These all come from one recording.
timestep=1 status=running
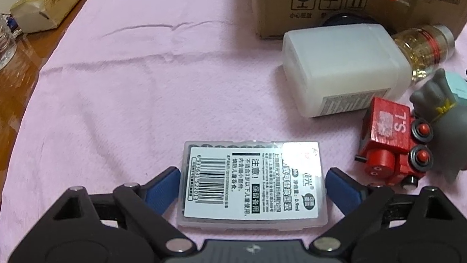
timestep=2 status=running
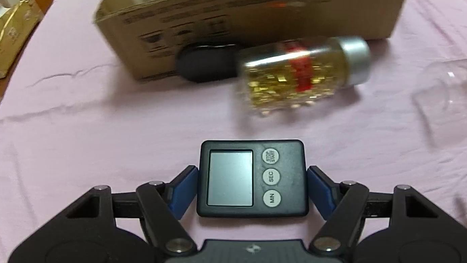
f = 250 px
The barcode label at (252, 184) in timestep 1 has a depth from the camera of 0.147 m.
